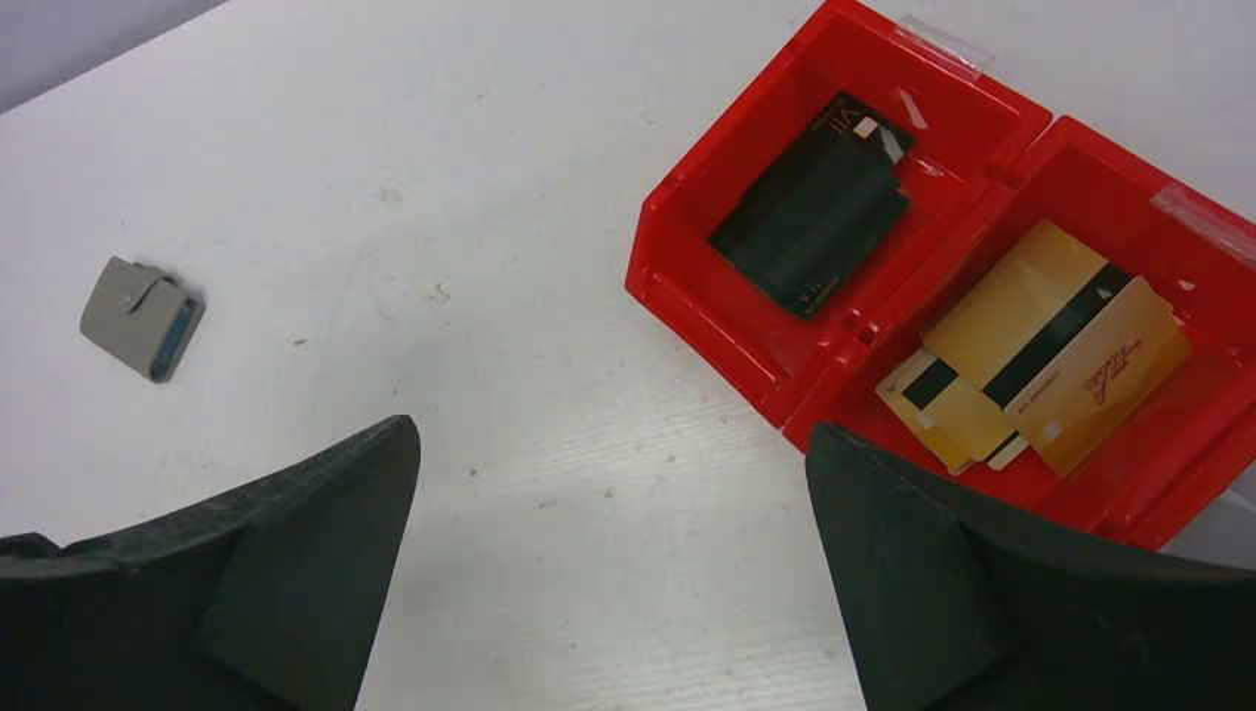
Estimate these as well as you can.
How long is it, the tan credit card at 1118,359?
A) 13.1 inches
B) 3.5 inches
C) 6.8 inches
=> B)
Can you estimate how wide the tan credit card at 1118,359 actually is?
A) 1.8 inches
B) 0.8 inches
C) 1.2 inches
D) 0.6 inches
=> A)
How much distance separates the camera from the stitched taupe card holder?
A) 20.6 inches
B) 42.4 inches
=> A)
